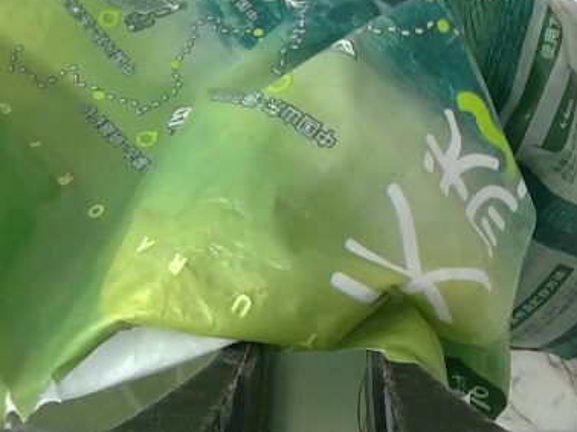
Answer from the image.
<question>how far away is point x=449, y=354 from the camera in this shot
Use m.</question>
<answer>approximately 0.123 metres</answer>
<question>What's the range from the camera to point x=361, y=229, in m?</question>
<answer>approximately 0.108 metres</answer>
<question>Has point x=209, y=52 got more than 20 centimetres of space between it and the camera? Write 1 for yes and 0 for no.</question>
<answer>0</answer>
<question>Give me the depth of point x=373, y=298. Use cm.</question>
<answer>approximately 10.8 centimetres</answer>
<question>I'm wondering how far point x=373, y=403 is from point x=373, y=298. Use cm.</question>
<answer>approximately 1.9 centimetres</answer>
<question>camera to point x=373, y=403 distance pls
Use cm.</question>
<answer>approximately 10.2 centimetres</answer>
